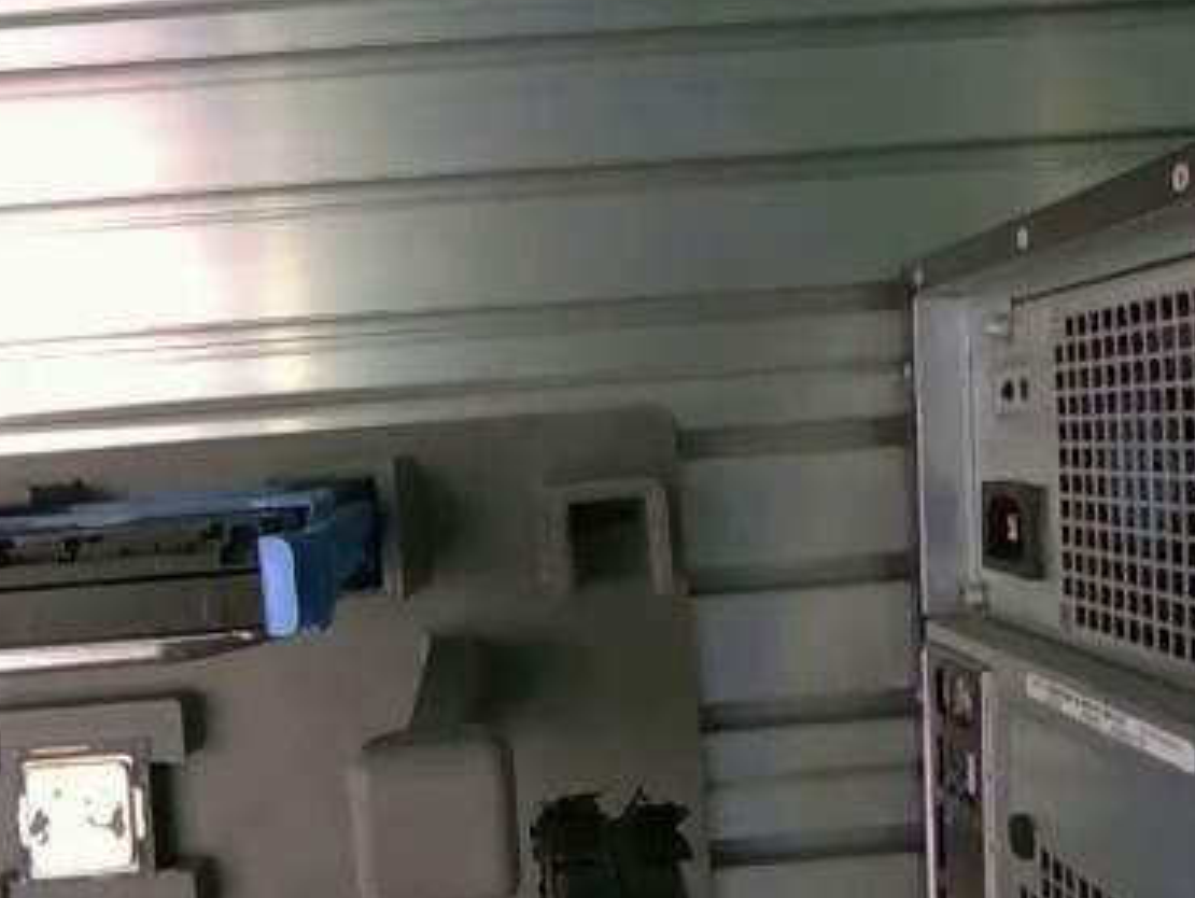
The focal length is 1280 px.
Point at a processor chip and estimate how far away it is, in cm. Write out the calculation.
Position in the image: (82, 799)
Endpoints: (77, 750), (84, 876)
Apparent size = sqrt((84 - 77)^2 + (876 - 750)^2) = 126 px
Physical size: about 3.5 cm
Depth = focal length * physical size / apparent size = 1280 * 3.5 / 126 = 35.6 cm
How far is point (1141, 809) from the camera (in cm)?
24.4
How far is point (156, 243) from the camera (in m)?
0.374
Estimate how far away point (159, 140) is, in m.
0.374
